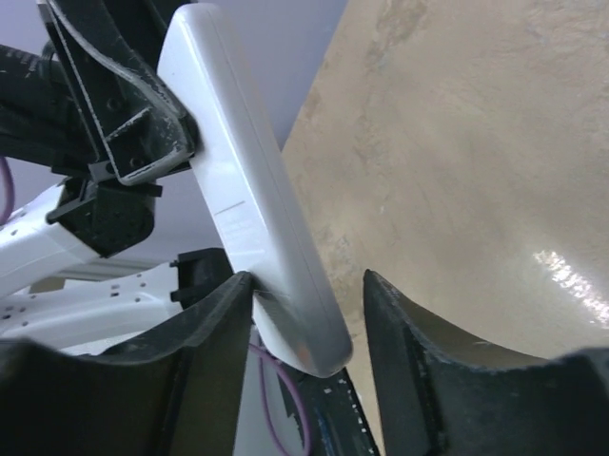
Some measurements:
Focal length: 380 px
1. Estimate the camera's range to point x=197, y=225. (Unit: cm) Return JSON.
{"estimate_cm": 73.0}
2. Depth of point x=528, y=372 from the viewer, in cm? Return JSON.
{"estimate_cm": 3.9}
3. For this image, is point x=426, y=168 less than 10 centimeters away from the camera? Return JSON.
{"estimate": false}
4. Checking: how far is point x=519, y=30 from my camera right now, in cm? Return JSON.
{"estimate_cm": 26.8}
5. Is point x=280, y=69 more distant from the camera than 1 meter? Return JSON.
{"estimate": false}
